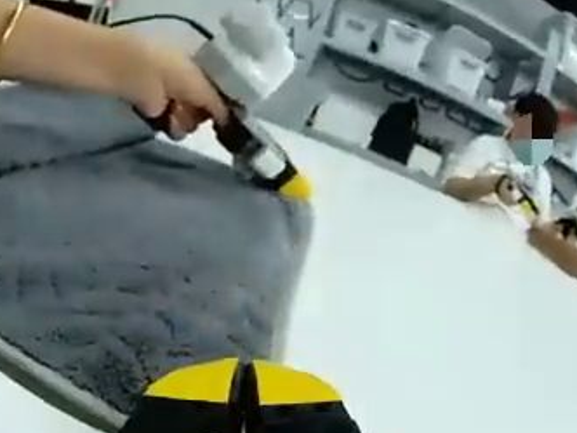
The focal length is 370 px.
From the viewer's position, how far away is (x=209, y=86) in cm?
26.6

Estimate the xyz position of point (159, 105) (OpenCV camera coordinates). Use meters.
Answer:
(-0.092, -0.080, 0.244)

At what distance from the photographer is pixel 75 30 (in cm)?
18.3

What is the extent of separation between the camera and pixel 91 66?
0.20 meters

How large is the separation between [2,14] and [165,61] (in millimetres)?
121

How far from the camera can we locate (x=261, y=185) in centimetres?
32.6

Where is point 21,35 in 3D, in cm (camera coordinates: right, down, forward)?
(-15.6, -10.8, 15.7)

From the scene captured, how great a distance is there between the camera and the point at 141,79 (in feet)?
0.73

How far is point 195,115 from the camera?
0.899 ft

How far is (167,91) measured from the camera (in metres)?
0.24

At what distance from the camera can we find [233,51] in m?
0.27

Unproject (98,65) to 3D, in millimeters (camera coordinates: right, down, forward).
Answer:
(-119, -97, 198)

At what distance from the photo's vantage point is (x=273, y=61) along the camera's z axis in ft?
0.95
